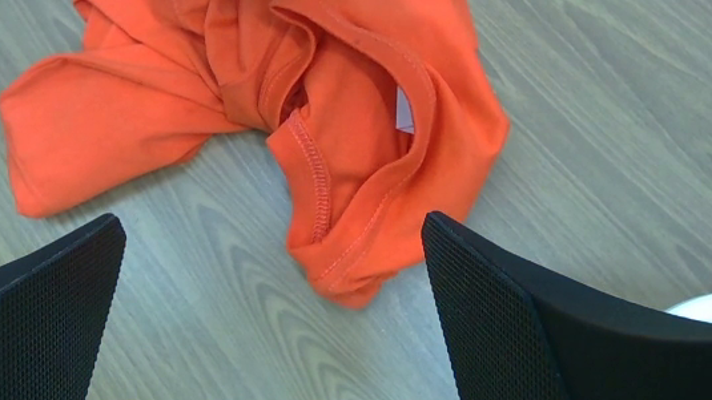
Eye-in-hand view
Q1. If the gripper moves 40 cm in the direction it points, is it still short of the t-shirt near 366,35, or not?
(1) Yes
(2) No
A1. (2)

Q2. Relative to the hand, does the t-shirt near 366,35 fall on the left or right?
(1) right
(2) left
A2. (1)

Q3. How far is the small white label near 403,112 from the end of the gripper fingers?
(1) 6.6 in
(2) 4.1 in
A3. (1)

